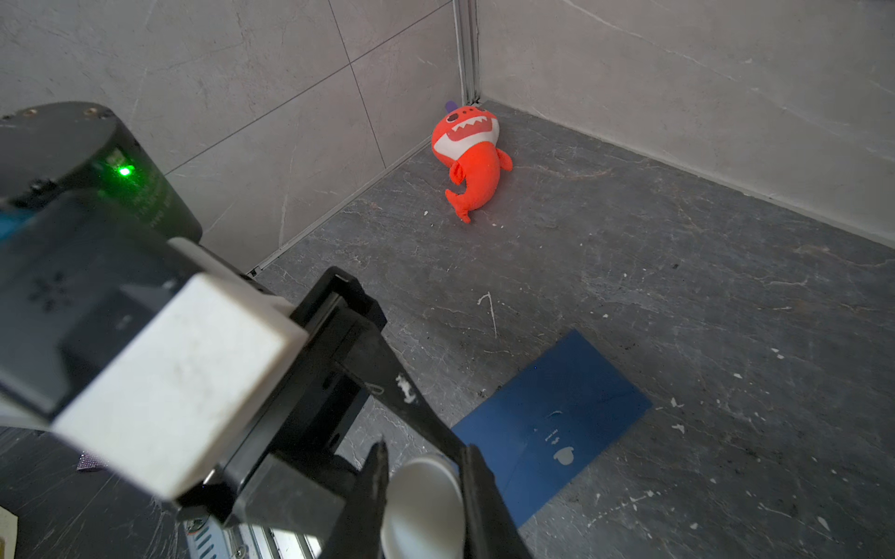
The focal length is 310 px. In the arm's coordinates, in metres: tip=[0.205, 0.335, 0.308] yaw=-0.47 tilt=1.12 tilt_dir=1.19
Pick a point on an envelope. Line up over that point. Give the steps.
Envelope: at (557, 420)
Spot straight below the gripper: (478, 509)
Error right in the image ≈ 0.097 m
Error up in the image ≈ 0.075 m
Image right, in the arm's axes = (cos(yaw), sin(yaw)) = (cos(-0.47), sin(-0.47)) = (0.892, -0.453)
Image up, in the arm's axes = (-sin(yaw), cos(yaw)) = (0.453, 0.892)
Move = error right × image right + error up × image up = 0.097 × (0.892, -0.453) + 0.075 × (0.453, 0.892) = (0.120, 0.023) m
Goal = tip + move = (0.205, 0.335) + (0.120, 0.023) = (0.325, 0.358) m
Length of the move = √(0.120² + 0.023²) = 0.122 m
Lined up already (within 0.02 m)? 0.122 ≥ 0.02, so no
